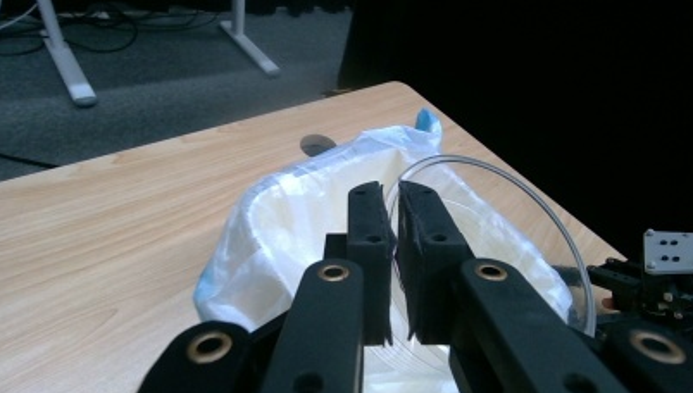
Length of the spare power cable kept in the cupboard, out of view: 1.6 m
(1) Tell me the distance between the spot at pixel (x=33, y=68) and the spot at pixel (x=137, y=309). Tell me briefly.
Solution: Straight line: 156.4cm.
(2) Can you estimate how far the spot near (x=504, y=219) is from the blue-and-white plastic bag near (x=245, y=237)? Tell me briefly.
Solution: Looks like 17.4cm.
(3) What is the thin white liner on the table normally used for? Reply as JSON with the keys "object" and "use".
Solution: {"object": "thin white liner", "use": "lining a bin or container to hold rubbish or other items"}
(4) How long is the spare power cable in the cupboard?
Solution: 1.6 m
(5) Give the range difference of the spot at pixel (x=540, y=240) relative to the spot at pixel (x=471, y=300). Tell me briefly.
Solution: Estimated 40.6cm.
(6) At what distance from the camera does the blue-and-white plastic bag near (x=245, y=237) appear? Answer in a sentence.
Solution: It's roughly 20.7cm from the lens.
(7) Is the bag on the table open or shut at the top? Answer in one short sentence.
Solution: The bag is open at the top.
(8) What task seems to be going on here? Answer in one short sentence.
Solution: The robot seems to be handling a clear tube, either putting it into a lined container or taking it out.
